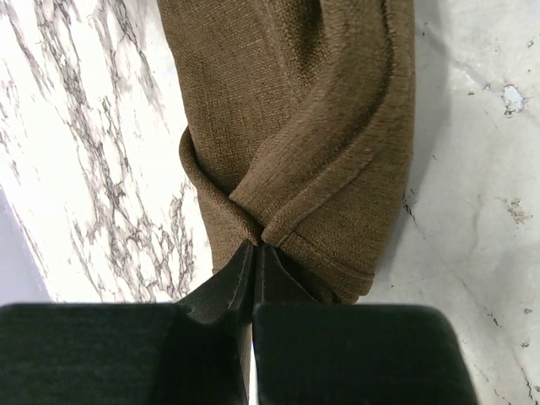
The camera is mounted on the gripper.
<question>Of the spot at (380, 228) and the spot at (350, 69), which sits deeper in the scene? Return JSON.</question>
<answer>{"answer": "spot at (380, 228)"}</answer>
<question>what depth is the spot at (195, 134) at
(Unit: centimeters) Return JSON.</question>
<answer>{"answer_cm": 15.3}</answer>
<question>Which one is closer up, the spot at (160, 62) or the spot at (477, 133)? Return JSON.</question>
<answer>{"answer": "spot at (477, 133)"}</answer>
